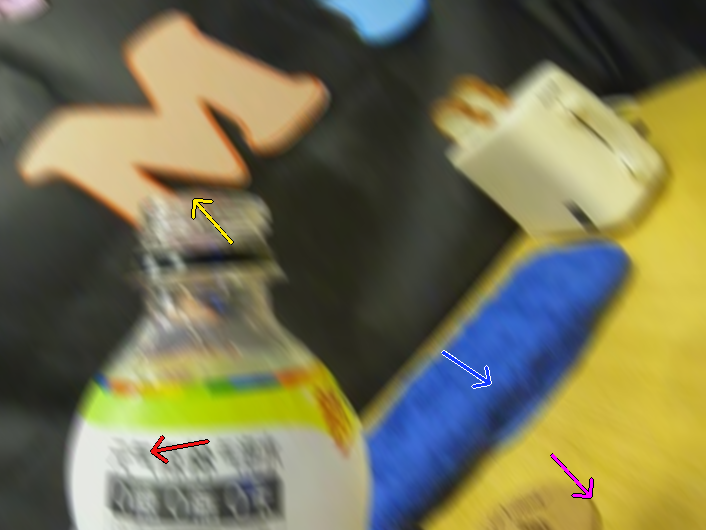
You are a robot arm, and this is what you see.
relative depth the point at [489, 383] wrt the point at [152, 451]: 272 mm
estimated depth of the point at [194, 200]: 83 mm
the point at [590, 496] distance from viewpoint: 192 mm
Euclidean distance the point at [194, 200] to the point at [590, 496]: 234 mm
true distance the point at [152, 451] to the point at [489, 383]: 309 mm
